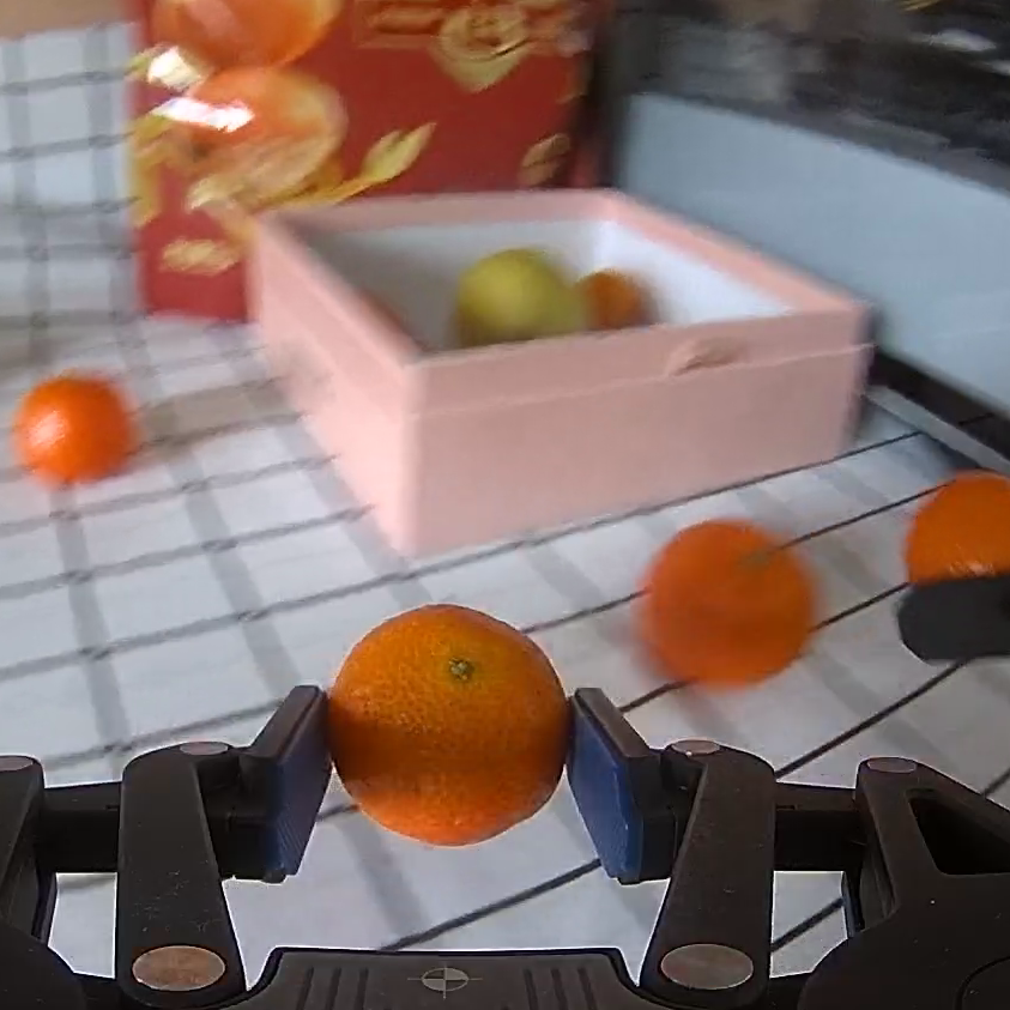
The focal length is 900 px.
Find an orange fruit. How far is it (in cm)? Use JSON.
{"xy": [448, 714], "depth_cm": 13.2}
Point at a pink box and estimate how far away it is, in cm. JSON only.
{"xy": [741, 385], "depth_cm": 30.6}
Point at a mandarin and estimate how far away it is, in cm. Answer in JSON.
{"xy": [980, 525], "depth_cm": 16.7}
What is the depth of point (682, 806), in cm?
10.2
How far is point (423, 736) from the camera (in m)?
0.131
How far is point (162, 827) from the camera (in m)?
0.081
